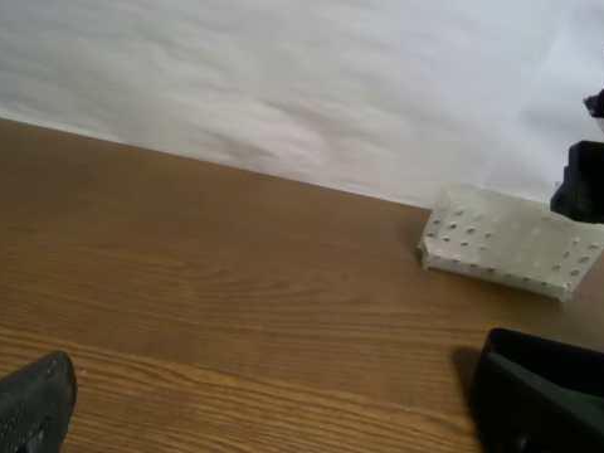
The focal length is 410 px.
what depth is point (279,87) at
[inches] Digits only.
22.6
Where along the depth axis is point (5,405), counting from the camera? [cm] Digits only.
7.1
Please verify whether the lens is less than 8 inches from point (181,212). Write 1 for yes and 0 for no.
0
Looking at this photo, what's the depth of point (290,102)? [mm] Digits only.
585
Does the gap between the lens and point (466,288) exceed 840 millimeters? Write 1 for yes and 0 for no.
0
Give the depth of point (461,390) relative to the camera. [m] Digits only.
0.345
